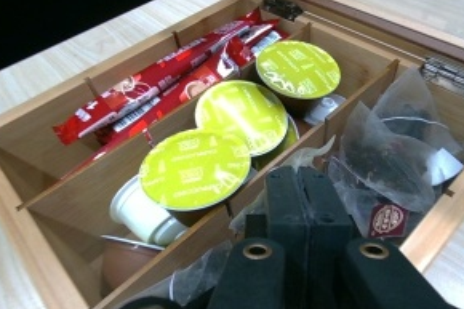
Question: What's the distance to the lid at <194, 168> from the camera position?
A: 14 inches
B: 3 inches
C: 6 inches
Answer: C

Question: width of the lid at <194, 168>?
A: 1 inch
B: 2 inches
Answer: B

Question: From this vantage point, how far off is the box at <50, 208>?
A: 5 inches
B: 15 inches
C: 10 inches
D: 7 inches
Answer: D

Question: How far are the box at <50, 208> and the lid at <194, 168> from each other? Round it.
Answer: 3 inches.

